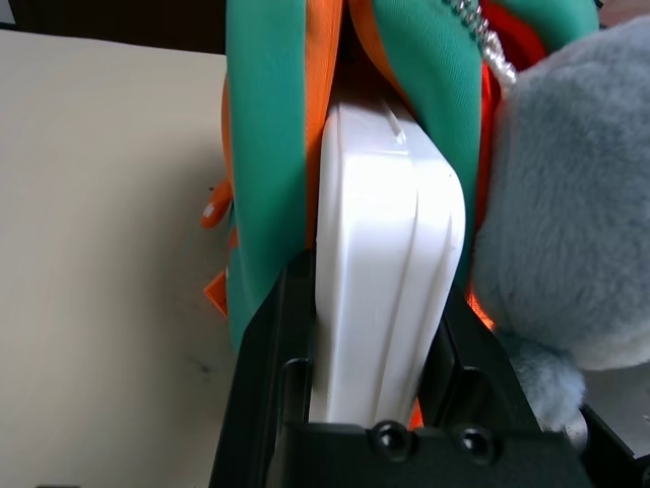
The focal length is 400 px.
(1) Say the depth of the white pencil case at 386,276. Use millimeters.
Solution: 83 millimeters
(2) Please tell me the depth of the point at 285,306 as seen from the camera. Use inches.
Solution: 3.7 inches
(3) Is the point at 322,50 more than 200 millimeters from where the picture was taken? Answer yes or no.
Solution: no
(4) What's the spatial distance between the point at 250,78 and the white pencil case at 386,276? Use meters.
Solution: 0.061 meters
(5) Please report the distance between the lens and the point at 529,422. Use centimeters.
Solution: 7.2 centimeters
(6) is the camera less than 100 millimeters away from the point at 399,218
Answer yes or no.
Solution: yes
